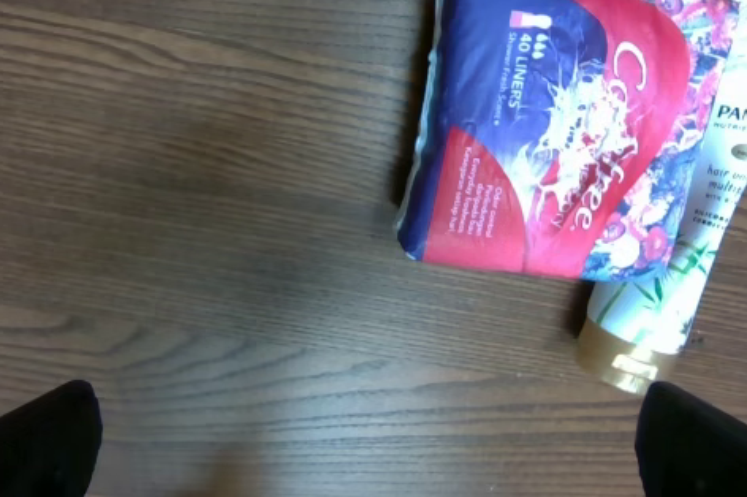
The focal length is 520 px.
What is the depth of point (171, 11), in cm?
25.3
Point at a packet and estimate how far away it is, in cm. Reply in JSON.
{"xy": [581, 54], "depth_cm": 20.8}
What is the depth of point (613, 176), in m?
0.221
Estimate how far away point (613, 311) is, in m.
0.266
